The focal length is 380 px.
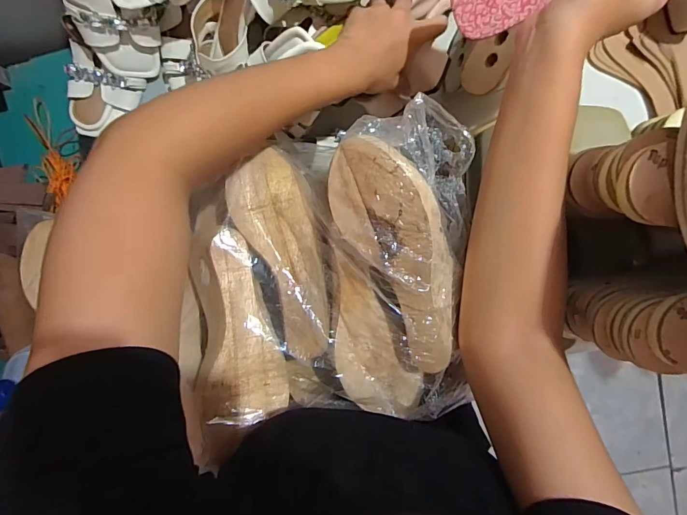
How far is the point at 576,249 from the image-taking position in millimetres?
394

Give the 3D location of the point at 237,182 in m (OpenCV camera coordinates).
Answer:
(-0.098, -0.069, 0.354)

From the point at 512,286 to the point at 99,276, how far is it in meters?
0.271

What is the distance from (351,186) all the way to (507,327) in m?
0.160

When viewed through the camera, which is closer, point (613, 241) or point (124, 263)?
point (124, 263)

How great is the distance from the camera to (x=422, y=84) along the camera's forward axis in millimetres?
445

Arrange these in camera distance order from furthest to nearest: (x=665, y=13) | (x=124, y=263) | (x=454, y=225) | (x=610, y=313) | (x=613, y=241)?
(x=665, y=13) → (x=613, y=241) → (x=454, y=225) → (x=610, y=313) → (x=124, y=263)

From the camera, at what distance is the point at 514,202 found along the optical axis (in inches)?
11.39

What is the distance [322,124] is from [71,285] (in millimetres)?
351

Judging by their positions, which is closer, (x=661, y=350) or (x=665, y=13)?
(x=661, y=350)

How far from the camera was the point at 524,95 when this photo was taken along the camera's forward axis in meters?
0.278

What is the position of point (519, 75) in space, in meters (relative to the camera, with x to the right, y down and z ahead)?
(0.129, -0.134, 0.282)

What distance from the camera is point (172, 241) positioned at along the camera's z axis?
9.60 inches

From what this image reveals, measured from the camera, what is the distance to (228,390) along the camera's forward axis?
32.3 centimetres

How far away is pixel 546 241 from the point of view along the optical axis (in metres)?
0.282

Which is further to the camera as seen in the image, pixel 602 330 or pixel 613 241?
pixel 613 241

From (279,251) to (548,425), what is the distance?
24.3 centimetres

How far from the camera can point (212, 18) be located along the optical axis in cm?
46.9

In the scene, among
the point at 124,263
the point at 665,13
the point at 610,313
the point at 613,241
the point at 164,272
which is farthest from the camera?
the point at 665,13

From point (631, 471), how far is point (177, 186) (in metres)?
1.914

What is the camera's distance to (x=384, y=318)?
0.355 meters

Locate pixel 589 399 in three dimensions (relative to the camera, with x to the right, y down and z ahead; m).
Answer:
(0.922, 0.531, 1.438)

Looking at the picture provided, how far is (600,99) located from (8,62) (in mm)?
999
